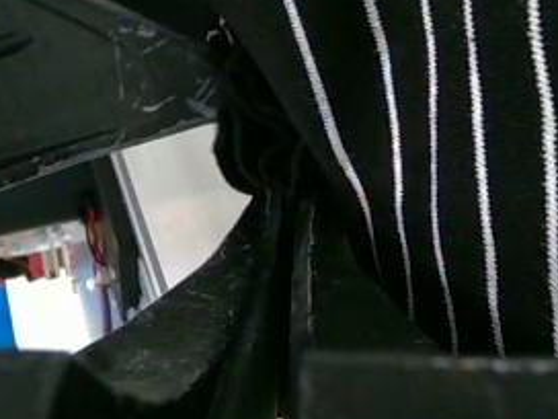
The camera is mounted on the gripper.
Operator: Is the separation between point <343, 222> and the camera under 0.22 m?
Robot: yes
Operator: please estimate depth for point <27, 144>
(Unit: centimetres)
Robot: Its depth is about 15 cm.
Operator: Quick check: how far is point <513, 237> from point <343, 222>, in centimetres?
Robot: That's roughly 4 cm.
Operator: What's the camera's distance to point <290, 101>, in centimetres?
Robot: Roughly 12 cm.
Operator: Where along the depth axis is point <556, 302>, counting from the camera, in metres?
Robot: It's 0.09 m away.
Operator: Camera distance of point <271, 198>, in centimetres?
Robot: Depth: 14 cm.
